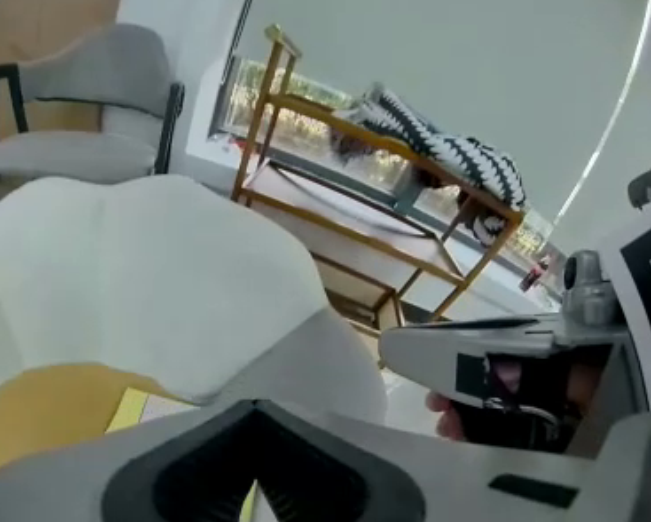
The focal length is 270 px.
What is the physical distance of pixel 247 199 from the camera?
64.7 cm

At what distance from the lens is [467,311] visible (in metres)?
1.376

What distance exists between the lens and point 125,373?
14.74 inches

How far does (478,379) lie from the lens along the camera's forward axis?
0.114 m

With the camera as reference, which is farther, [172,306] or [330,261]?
[330,261]

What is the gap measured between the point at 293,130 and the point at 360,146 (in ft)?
1.382

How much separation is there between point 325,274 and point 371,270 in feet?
0.651

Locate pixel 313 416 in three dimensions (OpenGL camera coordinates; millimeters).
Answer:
(-2, -58, -92)

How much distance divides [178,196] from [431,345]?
0.469m

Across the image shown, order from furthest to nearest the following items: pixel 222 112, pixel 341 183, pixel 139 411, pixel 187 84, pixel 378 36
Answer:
pixel 341 183 → pixel 222 112 → pixel 378 36 → pixel 187 84 → pixel 139 411

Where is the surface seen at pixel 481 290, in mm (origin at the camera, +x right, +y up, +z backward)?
(773, -135, -1294)

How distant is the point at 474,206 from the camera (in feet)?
2.959

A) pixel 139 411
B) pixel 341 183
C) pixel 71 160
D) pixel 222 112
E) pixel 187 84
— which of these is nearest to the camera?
pixel 139 411

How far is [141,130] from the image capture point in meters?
0.751

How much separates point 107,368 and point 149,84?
792mm

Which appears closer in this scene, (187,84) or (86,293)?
(86,293)

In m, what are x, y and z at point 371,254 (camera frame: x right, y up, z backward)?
(0.186, 0.025, -1.103)

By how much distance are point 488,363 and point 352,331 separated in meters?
0.367

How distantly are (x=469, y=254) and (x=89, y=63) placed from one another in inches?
67.31

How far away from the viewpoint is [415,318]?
1342 mm

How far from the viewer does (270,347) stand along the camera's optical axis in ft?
1.432

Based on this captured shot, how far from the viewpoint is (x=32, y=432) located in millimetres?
189
